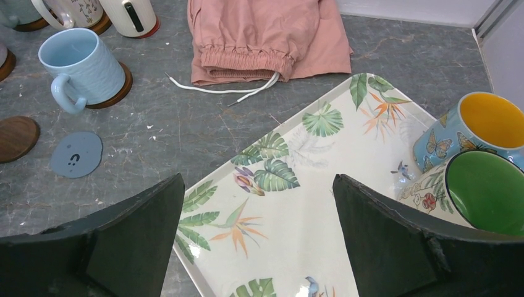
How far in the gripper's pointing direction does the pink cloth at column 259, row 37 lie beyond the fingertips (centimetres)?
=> Moving straight along its axis, the tool tip reaches the level of the pink cloth at column 259, row 37 after 37.5 centimetres.
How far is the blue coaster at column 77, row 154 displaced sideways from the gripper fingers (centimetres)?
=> Laterally, the blue coaster at column 77, row 154 lies away from the gripper tips by 30.0 centimetres to the left.
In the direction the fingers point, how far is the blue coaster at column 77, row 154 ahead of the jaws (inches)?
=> Along the tool axis, the blue coaster at column 77, row 154 sits beyond the tool tip by 7.4 inches.
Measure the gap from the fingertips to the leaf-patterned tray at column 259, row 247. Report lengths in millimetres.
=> The distance from the fingertips to the leaf-patterned tray at column 259, row 247 is 245 millimetres.
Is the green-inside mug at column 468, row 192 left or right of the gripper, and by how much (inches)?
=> The lateral offset of the green-inside mug at column 468, row 192 from the gripper fingertips is 11.3 inches to the right.
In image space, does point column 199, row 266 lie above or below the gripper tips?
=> In the 2D image, point column 199, row 266 is below the gripper tips.
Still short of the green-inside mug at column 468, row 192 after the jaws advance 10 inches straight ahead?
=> no
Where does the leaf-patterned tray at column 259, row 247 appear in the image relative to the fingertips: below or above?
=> The leaf-patterned tray at column 259, row 247 appears below the fingertips in the image.
